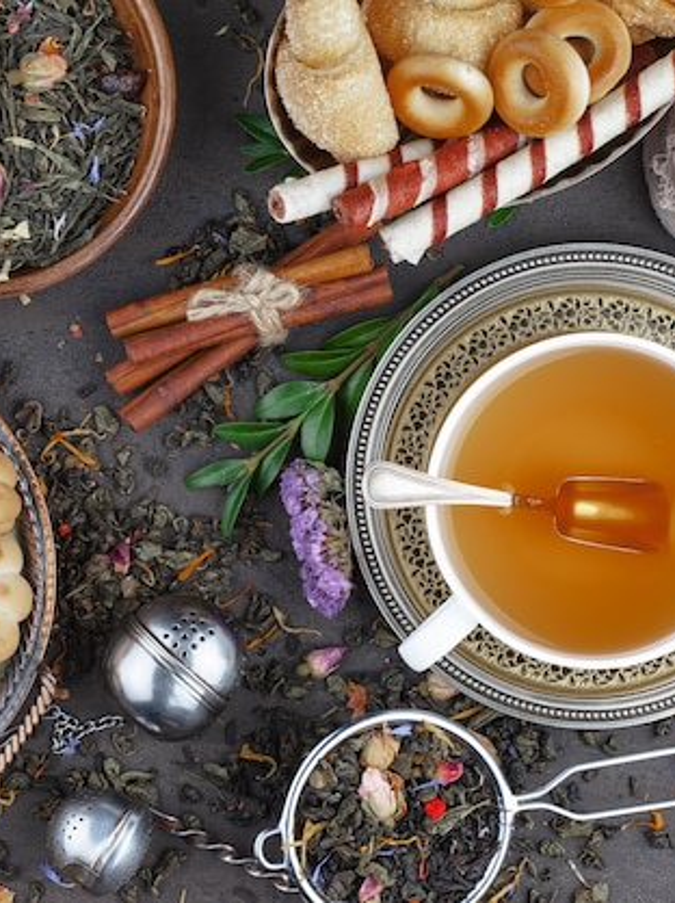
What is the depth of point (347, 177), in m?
1.09
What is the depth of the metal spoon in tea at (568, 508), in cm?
107.9
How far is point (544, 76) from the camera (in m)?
1.07
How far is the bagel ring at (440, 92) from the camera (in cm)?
107.9
